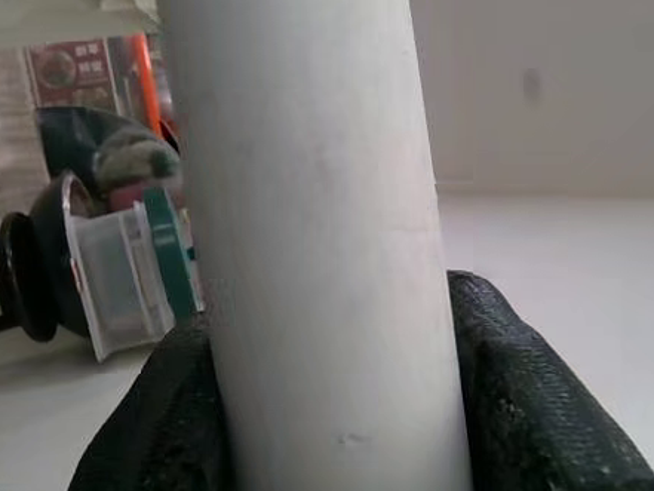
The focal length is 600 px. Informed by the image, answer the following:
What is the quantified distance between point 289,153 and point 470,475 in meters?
0.041

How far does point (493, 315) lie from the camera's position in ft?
0.244

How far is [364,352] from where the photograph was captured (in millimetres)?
62

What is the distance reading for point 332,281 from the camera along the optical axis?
61 mm

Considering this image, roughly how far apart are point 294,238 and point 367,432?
0.022 metres

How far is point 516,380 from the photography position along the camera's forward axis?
0.065m

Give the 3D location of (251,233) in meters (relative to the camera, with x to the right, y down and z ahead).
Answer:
(-0.008, -0.001, 0.062)

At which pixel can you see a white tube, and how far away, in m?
(304, 239), 0.061 m

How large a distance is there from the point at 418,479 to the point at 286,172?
0.116ft

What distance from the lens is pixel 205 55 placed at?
0.061m

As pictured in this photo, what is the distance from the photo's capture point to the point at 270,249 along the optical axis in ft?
0.202

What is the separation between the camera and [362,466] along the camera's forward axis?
0.206 feet

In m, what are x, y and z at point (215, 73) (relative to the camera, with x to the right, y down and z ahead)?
(-0.012, -0.018, 0.061)

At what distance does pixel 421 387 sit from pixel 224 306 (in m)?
0.023

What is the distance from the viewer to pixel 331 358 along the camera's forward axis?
62 mm
